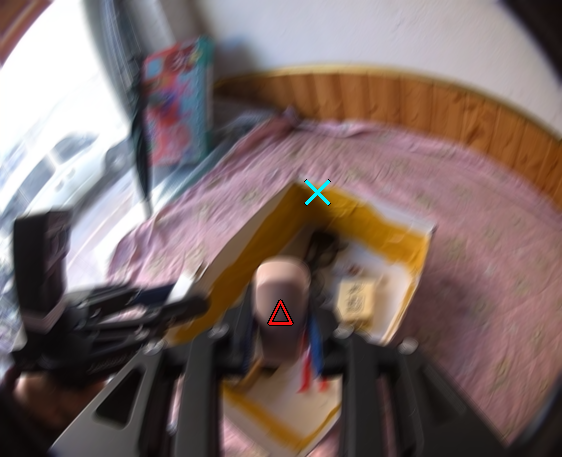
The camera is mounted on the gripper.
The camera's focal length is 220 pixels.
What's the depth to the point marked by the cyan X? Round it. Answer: 32 centimeters.
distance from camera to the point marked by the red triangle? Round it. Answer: 9 centimeters.
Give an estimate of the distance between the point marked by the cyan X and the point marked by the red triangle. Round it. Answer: 26 centimeters.
